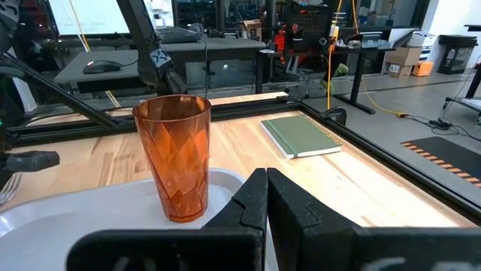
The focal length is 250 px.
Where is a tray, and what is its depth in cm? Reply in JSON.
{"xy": [43, 225], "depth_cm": 32.3}
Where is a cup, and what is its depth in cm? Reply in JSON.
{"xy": [183, 108], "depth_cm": 32.7}
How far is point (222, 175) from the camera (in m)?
0.406
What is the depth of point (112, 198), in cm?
36.3
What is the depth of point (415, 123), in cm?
284.5
